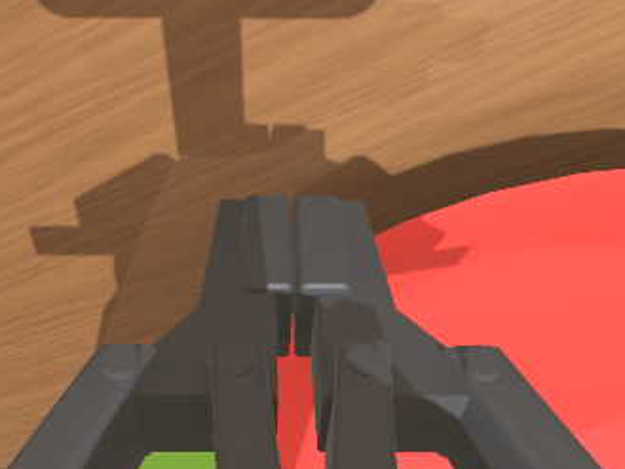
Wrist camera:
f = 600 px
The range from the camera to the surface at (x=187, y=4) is 11.9 cm.
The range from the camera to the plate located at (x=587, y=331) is 20.0 cm.
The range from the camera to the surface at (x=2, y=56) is 12.4 cm.
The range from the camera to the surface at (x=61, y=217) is 15.9 cm.
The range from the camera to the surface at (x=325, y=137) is 14.5 cm.
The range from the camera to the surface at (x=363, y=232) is 9.9 cm.
